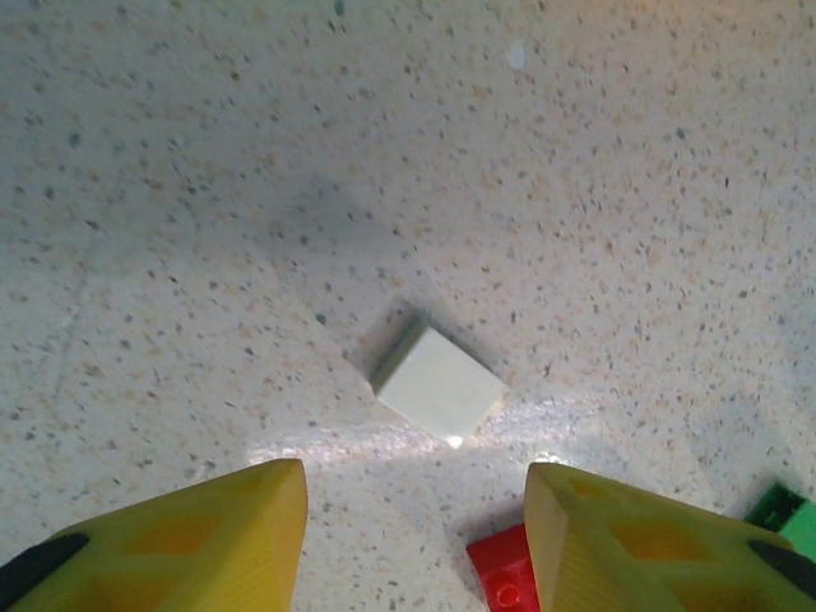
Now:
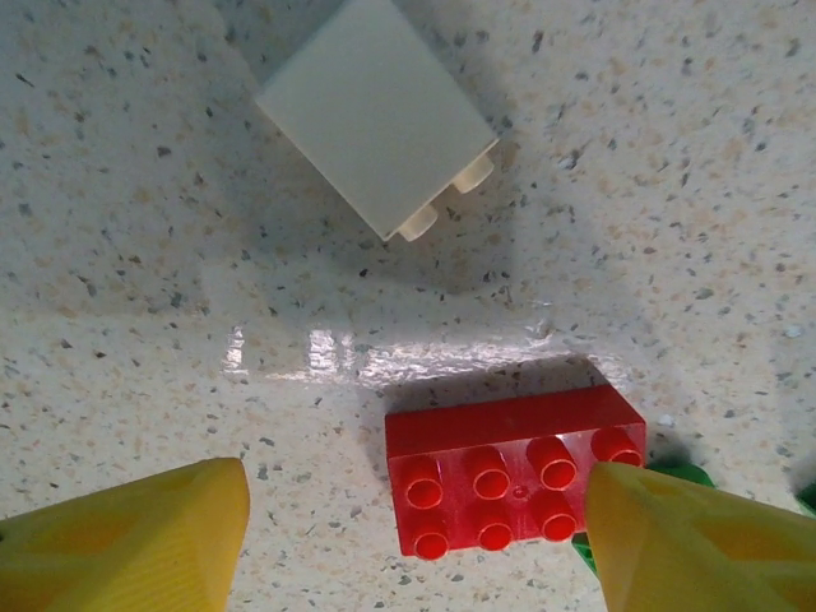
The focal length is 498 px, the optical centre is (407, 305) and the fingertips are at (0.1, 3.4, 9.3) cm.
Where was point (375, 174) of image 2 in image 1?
[445, 419]
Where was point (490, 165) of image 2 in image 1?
[504, 400]
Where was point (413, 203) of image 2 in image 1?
[467, 426]
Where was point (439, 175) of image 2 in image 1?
[480, 411]
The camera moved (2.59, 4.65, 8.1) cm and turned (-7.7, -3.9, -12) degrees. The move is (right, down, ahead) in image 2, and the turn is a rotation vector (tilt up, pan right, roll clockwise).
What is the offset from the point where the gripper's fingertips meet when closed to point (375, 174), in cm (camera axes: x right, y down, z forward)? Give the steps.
In image 1: (445, 419)
Lens distortion: small
With the camera's turn undone = (445, 419) rotated by (7.7, 3.9, 12) degrees = (461, 360)
Disparity in y = 360 − 174 = 186 px
Pixels from centre = 360 − 305 = 55 px
Depth = (focal length × move down − pixels from centre × move ahead) ÷ disparity = (498 × 4.65 − 55 × 8.1) ÷ 186 = (2315.7 − 445.5) ÷ 186 = 1870.2 ÷ 186 = 10.1 cm
Right of the camera = (x − centre x) × depth ÷ focal length = (375 − 407) × 10.1 ÷ 498 = -0.6 cm
Down from the camera = (y − centre y) × depth ÷ focal length = (174 − 305) × 10.1 ÷ 498 = -2.7 cm
Offset = (right, down, depth) − fingertips = (-0.6, -2.7, 10.1) − (0.1, 3.4, 9.3) = (-0.7, -6.1, 0.8) cm
Would closing now pinch that exact spot? no
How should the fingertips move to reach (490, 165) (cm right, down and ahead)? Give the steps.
In image 1: (504, 400)
Lens distortion: small
With the camera's turn undone = (504, 400) rotated by (7.7, 3.9, 12) degrees = (522, 355)
Disparity in y = 355 − 165 = 190 px
Pixels from centre = 355 − 305 = 50 px
Depth = (focal length × move down − pixels from centre × move ahead) ÷ disparity = (498 × 4.65 − 50 × 8.1) ÷ 190 = (2315.7 − 405) ÷ 190 = 1910.7 ÷ 190 = 10.1 cm
Right of the camera = (x − centre x) × depth ÷ focal length = (490 − 407) × 10.1 ÷ 498 = 1.7 cm
Down from the camera = (y − centre y) × depth ÷ focal length = (165 − 305) × 10.1 ÷ 498 = -2.8 cm
Offset = (right, down, depth) − fingertips = (1.7, -2.8, 10.1) − (0.1, 3.4, 9.3) = (1.6, -6.2, 0.8) cm
Would closing now pinch that exact spot? no
